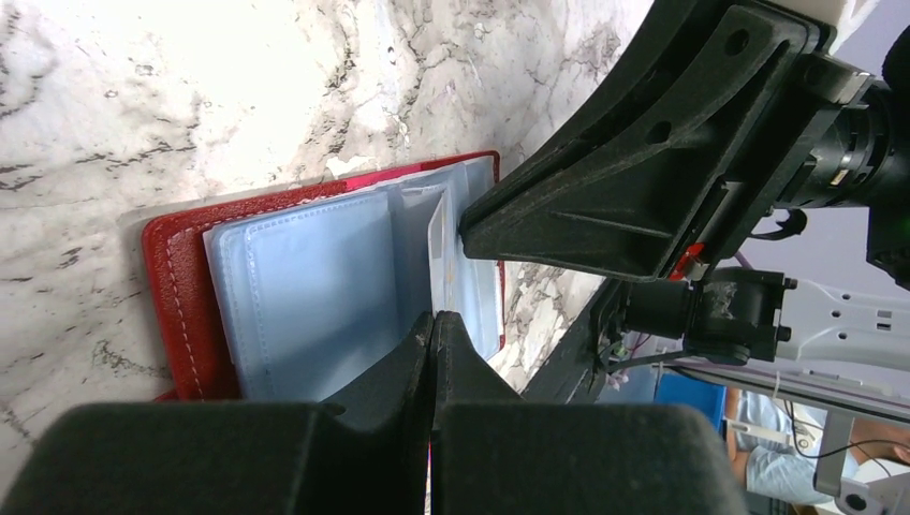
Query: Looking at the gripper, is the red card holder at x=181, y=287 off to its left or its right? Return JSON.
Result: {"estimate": "left"}
